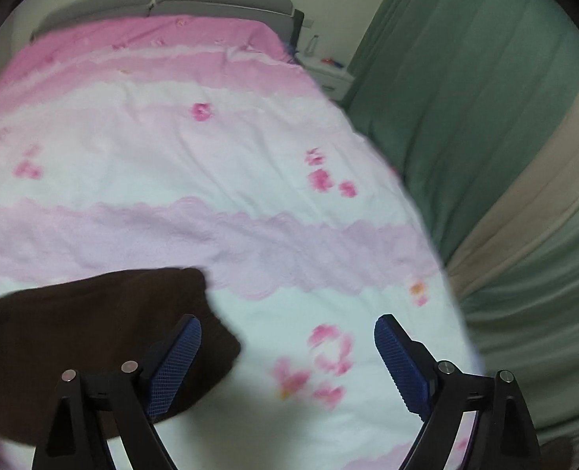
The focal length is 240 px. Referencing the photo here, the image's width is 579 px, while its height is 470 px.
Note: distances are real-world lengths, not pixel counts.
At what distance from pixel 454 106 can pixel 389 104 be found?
43.7 centimetres

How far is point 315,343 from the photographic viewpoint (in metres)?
0.285

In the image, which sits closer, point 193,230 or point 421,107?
point 193,230

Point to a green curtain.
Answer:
(480, 107)

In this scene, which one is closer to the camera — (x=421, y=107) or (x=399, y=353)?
(x=399, y=353)

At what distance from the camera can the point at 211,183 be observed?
1.085 feet

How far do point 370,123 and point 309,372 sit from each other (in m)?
1.548

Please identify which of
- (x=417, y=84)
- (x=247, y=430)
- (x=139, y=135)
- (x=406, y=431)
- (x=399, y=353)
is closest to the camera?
(x=399, y=353)

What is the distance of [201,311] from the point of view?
0.237 meters

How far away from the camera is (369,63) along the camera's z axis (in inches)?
51.34

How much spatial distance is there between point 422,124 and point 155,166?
1.367 m

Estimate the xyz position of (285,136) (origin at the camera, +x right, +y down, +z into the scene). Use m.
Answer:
(-0.008, -0.189, 0.441)

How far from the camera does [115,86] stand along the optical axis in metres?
0.370

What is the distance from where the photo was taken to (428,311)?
383mm

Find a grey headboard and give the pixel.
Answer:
(165,0)

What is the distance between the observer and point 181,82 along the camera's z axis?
0.449 m

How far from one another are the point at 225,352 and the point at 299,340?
3.69 inches

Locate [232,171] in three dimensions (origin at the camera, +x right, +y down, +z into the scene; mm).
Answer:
(-86, -97, 356)

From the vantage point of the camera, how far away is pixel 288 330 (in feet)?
0.927
